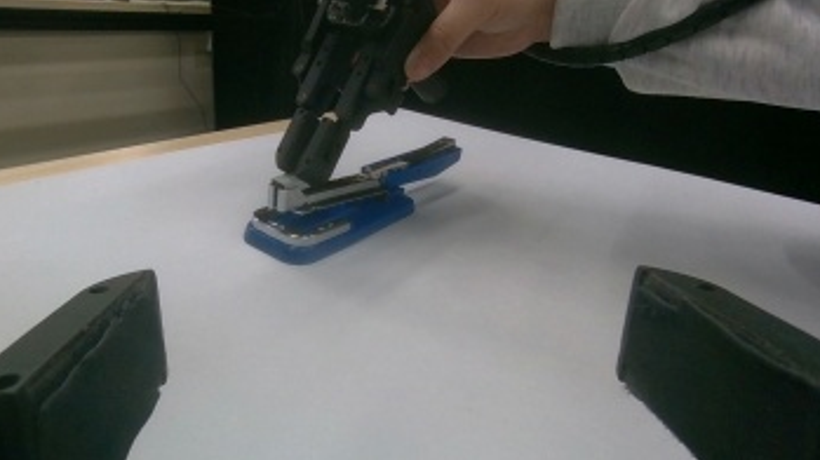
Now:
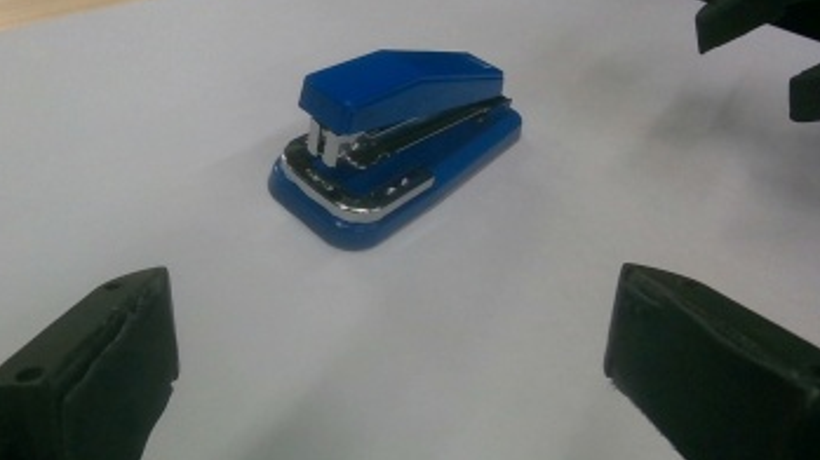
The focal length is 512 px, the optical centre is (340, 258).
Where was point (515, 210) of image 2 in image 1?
[410, 244]
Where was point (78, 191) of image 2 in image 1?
[118, 244]
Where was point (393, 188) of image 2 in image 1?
[323, 227]
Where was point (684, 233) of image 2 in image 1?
[527, 251]
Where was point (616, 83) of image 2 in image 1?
[484, 183]
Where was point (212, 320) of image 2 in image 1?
[210, 297]
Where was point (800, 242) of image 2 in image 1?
[606, 253]
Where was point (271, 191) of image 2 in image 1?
[245, 239]
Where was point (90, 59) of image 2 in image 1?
[120, 184]
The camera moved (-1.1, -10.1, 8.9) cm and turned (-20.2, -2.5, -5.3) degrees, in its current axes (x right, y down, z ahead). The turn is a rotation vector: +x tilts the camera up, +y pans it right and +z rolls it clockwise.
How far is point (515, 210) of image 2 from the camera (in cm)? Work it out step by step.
Same point in image 1: (410, 244)
Lens distortion: small
Without the rotation = (410, 244) rotated by (20.2, 2.5, 5.3) degrees = (449, 61)
Disparity in y = 61 − 210 = -149 px
Pixels from centre = 61 − 258 = -197 px
Depth = (focal length × move down − pixels from centre × move ahead) ÷ disparity = (512 × (-10.1) − (-197) × 8.9) ÷ (-149) = (-5171.2 − (-1753.3)) ÷ (-149) = -3417.9 ÷ (-149) = 22.9 cm
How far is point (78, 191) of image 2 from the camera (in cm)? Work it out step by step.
Same point in image 1: (118, 244)
Lens distortion: small
Without the rotation = (118, 244) rotated by (20.2, 2.5, 5.3) degrees = (138, 34)
Disparity in y = 34 − 191 = -157 px
Pixels from centre = 34 − 258 = -224 px
Depth = (focal length × move down − pixels from centre × move ahead) ÷ disparity = (512 × (-10.1) − (-224) × 8.9) ÷ (-157) = (-5171.2 − (-1993.6)) ÷ (-157) = -3177.6 ÷ (-157) = 20.2 cm
